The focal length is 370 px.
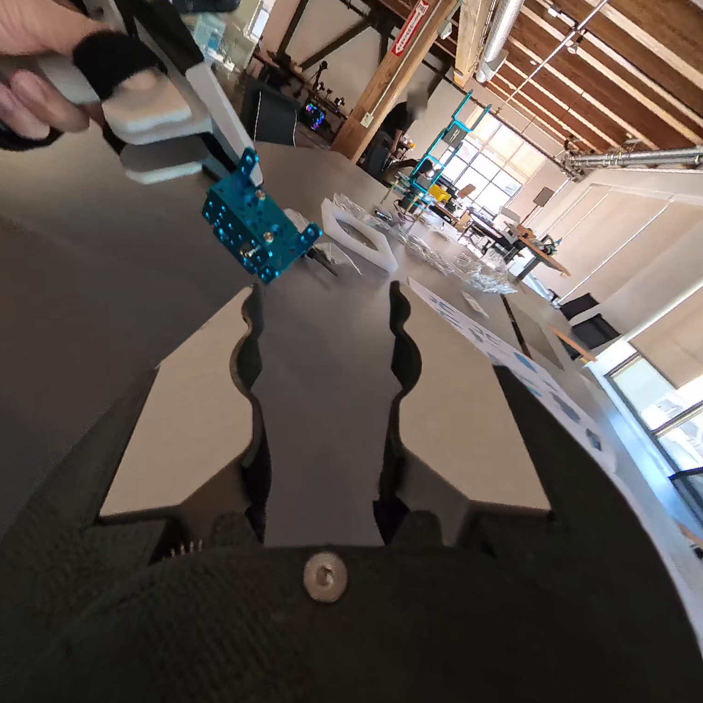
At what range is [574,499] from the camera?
0.07m

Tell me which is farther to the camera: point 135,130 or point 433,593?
point 135,130

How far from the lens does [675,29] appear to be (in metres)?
3.45

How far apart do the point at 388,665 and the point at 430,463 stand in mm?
31

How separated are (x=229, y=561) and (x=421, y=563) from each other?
27 mm

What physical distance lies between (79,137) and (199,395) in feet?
1.10

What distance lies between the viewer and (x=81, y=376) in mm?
156

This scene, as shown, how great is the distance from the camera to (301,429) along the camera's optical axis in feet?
0.70

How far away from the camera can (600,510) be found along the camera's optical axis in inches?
2.64

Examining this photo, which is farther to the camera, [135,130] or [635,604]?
[135,130]

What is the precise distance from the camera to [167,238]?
0.26 metres

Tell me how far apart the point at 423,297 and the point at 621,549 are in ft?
1.57

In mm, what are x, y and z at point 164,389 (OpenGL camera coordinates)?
(-43, -8, -85)

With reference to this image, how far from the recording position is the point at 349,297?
37.9 cm

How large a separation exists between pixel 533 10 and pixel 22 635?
6.52 m

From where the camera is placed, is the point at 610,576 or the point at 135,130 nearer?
the point at 610,576

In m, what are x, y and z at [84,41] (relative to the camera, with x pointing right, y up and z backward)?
(-0.125, 0.145, -0.154)

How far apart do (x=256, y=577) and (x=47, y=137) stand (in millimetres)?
265

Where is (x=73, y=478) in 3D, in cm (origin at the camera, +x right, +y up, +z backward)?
(-5.0, -2.2, -6.7)

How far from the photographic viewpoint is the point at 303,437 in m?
0.21

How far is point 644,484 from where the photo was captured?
20.32 inches
